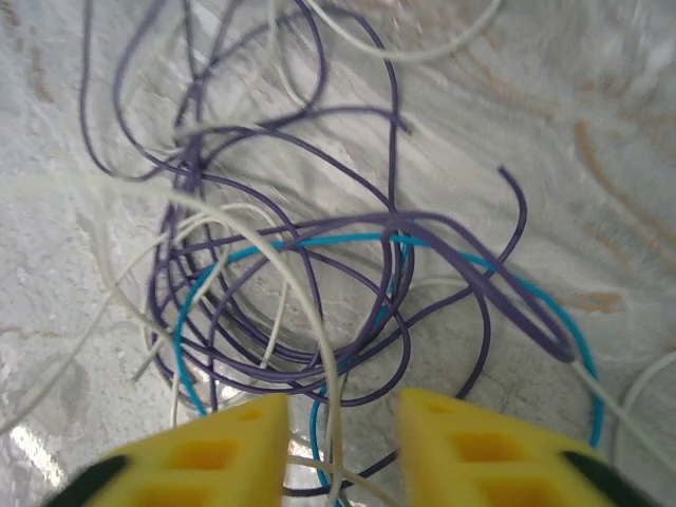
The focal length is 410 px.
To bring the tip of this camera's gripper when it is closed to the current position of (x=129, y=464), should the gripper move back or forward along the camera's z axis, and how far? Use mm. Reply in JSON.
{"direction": "back", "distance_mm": 31}

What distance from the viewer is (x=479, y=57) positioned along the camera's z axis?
0.420 ft

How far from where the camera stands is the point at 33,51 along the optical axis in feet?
0.63

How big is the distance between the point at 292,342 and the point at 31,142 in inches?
6.10

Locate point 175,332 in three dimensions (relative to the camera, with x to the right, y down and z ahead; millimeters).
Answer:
(-55, 26, 138)

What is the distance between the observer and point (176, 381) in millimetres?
139

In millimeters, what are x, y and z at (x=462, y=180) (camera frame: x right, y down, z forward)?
(37, -22, 123)

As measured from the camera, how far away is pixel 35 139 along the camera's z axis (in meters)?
0.18

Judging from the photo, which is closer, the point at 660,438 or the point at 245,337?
the point at 660,438

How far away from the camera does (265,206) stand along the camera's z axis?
142 millimetres

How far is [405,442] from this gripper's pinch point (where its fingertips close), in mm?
16

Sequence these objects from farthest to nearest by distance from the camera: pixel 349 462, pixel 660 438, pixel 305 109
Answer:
pixel 305 109, pixel 349 462, pixel 660 438

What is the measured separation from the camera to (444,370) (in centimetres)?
11.6

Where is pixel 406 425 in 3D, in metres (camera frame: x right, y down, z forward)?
(0.013, 0.034, 0.081)

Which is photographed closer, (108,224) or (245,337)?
(245,337)

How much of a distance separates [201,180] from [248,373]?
0.07 meters

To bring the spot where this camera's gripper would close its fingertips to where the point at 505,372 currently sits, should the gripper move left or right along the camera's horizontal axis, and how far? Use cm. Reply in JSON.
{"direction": "right", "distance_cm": 4.4}

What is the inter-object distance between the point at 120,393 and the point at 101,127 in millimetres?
108

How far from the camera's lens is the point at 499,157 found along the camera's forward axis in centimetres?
12.1

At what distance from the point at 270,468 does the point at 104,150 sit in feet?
0.50

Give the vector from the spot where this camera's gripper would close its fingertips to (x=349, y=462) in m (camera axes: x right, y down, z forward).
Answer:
(0.002, 0.025, 0.026)

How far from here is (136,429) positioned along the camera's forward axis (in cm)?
14.2

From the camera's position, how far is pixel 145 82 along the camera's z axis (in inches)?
6.63

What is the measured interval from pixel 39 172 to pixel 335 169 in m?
0.14

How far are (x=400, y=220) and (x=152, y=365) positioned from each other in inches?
3.92

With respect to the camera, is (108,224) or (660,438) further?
(108,224)

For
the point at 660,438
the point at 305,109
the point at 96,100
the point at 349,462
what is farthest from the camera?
the point at 96,100
